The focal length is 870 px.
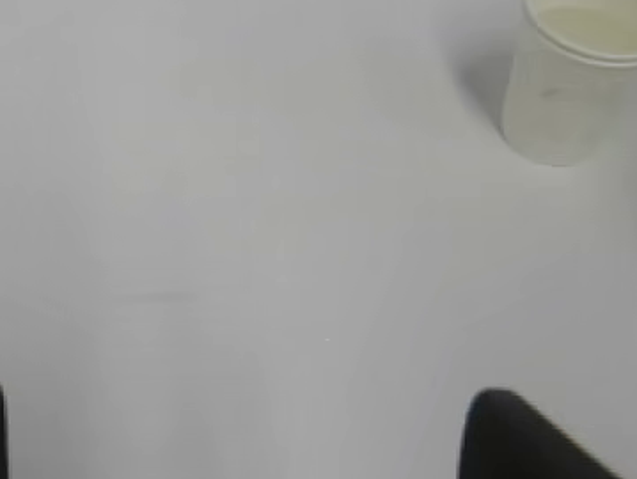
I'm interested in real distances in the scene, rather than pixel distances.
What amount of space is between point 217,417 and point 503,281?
15.0 centimetres

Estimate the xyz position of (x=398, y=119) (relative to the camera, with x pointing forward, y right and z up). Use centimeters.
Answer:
(48.3, 4.3, 6.6)

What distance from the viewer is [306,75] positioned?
0.499 m

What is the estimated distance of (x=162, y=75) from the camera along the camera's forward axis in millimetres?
488

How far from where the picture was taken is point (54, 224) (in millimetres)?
419

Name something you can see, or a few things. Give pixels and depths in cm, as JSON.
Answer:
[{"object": "cup", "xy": [581, 57], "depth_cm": 40.7}]

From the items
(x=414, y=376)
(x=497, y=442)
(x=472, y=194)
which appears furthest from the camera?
(x=472, y=194)

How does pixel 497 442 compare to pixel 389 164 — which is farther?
pixel 389 164

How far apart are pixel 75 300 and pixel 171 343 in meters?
0.050

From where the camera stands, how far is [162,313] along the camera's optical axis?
39.5 cm

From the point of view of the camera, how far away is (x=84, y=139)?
454mm

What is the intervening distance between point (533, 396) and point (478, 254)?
75 millimetres

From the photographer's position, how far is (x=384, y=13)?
1.764 feet

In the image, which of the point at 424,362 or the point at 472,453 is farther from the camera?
the point at 424,362

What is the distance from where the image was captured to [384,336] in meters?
0.400

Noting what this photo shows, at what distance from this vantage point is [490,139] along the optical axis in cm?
48.0

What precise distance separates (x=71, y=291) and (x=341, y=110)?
0.181 m

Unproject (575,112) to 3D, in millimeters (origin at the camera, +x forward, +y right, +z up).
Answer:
(438, 123, 62)
